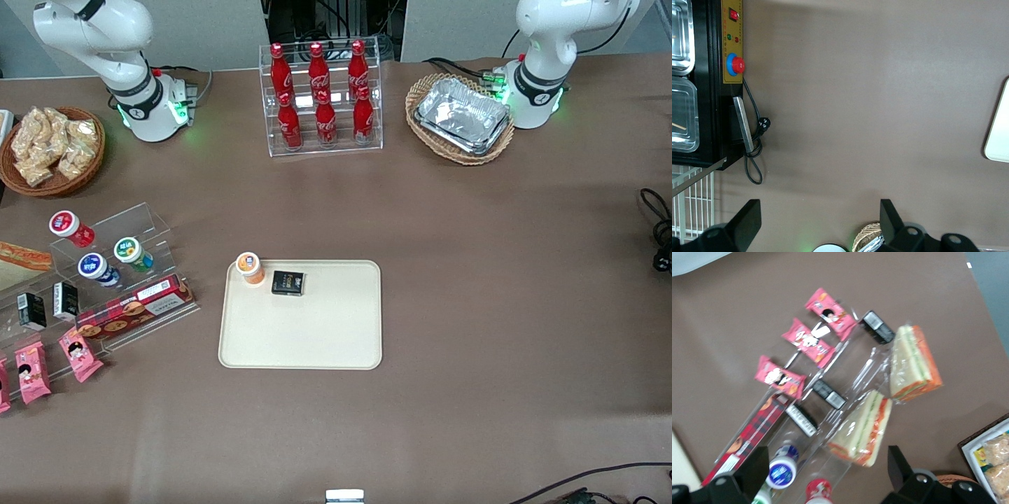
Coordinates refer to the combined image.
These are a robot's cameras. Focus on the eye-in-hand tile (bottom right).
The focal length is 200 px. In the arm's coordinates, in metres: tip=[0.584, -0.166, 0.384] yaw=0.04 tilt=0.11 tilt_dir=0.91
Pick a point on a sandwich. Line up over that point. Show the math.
Sandwich: at (861, 427)
Spot straight below the gripper: (829, 399)
Error right in the picture ≈ 0.052 m
Error up in the picture ≈ -0.036 m
Picture right, in the arm's axes = (cos(yaw), sin(yaw)) = (cos(0.04), sin(0.04)) = (0.999, 0.040)
Picture up, in the arm's axes = (-sin(yaw), cos(yaw)) = (-0.040, 0.999)
Move = error right × picture right + error up × picture up = 0.052 × (0.999, 0.040) + (-0.036) × (-0.040, 0.999) = (0.053, -0.034) m
New position = tip + move = (0.584, -0.166) + (0.053, -0.034) = (0.637, -0.200) m
Length of the move = √(0.053² + (-0.034)²) = 0.063 m
Lined up to begin with (within 0.02 m)? 0.063 ≥ 0.02, so no
